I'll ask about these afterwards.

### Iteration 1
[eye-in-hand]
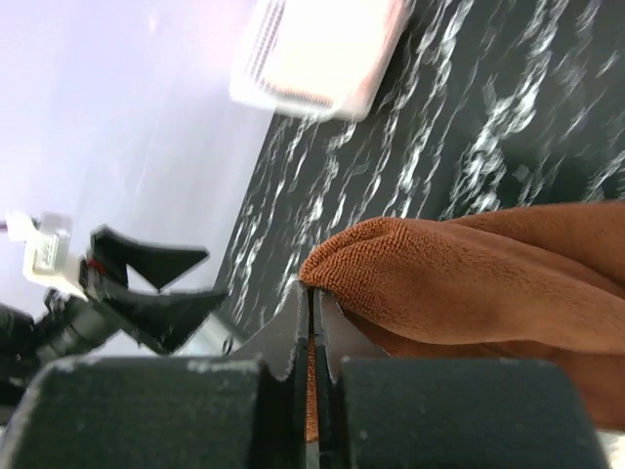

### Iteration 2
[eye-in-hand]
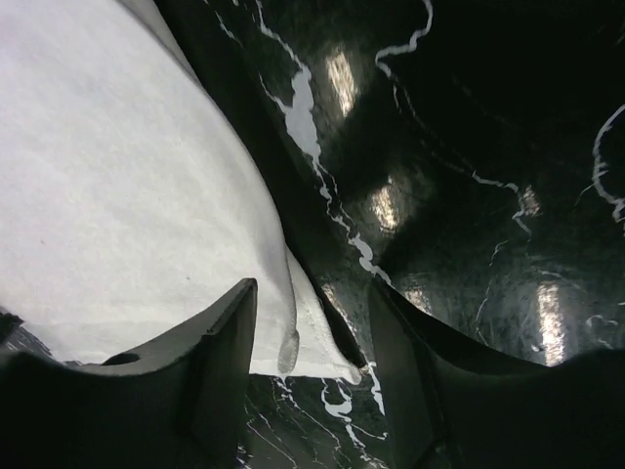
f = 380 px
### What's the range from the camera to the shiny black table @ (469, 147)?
108 mm

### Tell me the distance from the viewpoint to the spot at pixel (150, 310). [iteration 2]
239 mm

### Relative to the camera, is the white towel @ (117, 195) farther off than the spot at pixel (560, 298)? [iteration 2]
yes

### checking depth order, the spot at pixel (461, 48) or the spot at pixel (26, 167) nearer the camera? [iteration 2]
the spot at pixel (461, 48)

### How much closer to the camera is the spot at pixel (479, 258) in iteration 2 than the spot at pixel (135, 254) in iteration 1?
299 mm

